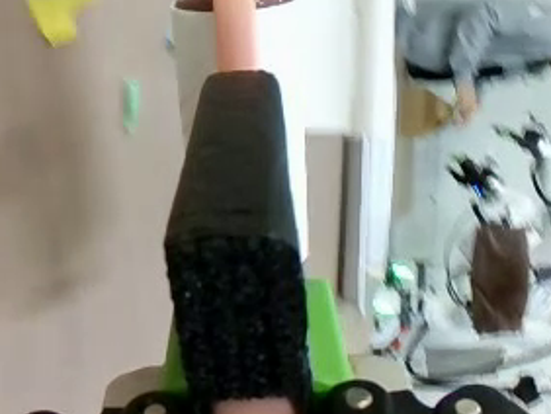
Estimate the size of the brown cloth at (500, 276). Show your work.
Actual size ≈ 15.2 cm
Endpoints: (500, 225), (500, 331)
Apparent size = 331 − 225 = 106 px
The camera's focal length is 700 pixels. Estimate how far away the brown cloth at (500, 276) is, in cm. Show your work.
Distance from the camera = focal length × actual size ÷ apparent size = 700 × 15.2 ÷ 106 = 100.4 cm
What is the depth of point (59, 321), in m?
0.26
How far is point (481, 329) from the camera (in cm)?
96.6
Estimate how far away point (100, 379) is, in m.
0.29
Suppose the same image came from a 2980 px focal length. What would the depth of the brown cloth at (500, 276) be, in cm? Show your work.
Distance from the camera = focal length × actual size ÷ apparent size = 2980 × 15.2 ÷ 106 = 427.3 cm
